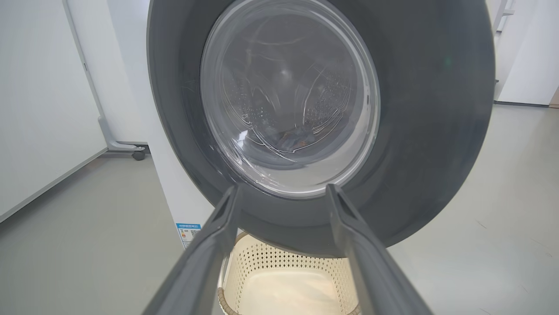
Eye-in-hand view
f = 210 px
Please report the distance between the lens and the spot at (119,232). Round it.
~22 inches
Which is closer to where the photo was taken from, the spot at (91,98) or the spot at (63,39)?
the spot at (63,39)
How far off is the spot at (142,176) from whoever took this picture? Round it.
~31 inches
